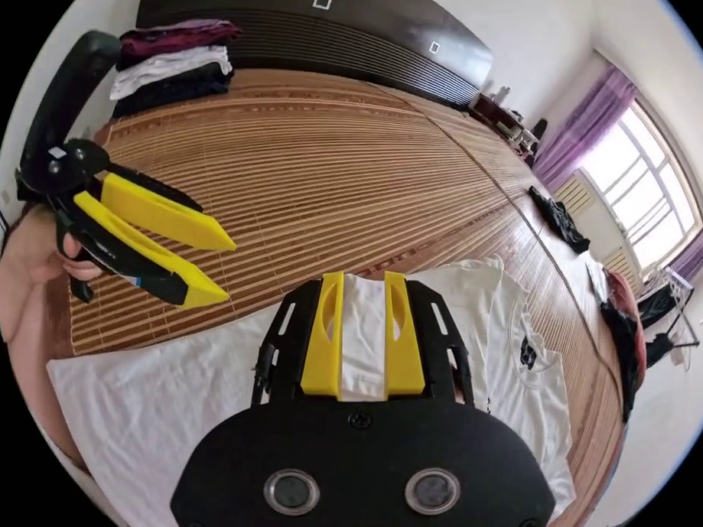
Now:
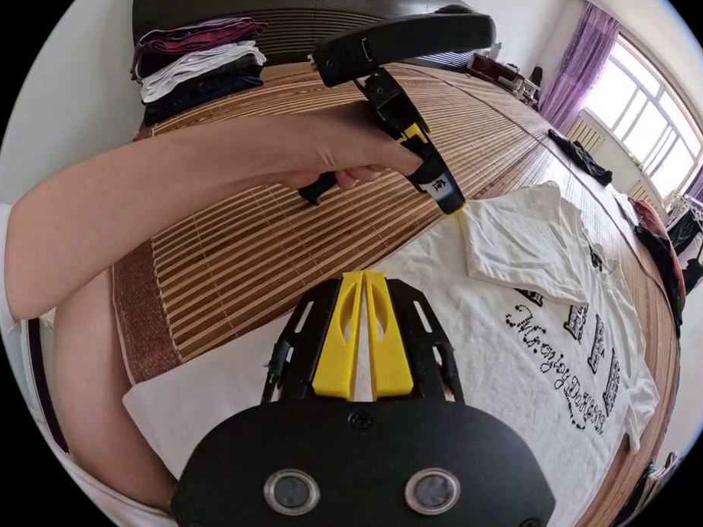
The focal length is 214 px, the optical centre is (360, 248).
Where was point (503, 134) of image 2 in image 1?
[466, 187]
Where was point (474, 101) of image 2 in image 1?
[451, 145]
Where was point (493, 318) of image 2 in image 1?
hidden
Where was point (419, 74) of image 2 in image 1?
[402, 106]
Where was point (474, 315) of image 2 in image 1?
hidden
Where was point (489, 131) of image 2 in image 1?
[449, 184]
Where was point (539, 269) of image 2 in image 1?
hidden
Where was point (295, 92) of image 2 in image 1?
[248, 110]
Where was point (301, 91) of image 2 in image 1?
[255, 109]
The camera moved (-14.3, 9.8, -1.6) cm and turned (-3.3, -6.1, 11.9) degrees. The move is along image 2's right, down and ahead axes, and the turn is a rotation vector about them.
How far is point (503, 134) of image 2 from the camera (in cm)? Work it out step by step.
In image 1: (466, 187)
Lens distortion: too large to triangulate
Estimated depth ~ 58.3 cm
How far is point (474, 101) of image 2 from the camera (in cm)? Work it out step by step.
In image 1: (451, 145)
Lens distortion: too large to triangulate
Estimated depth ~ 73.0 cm
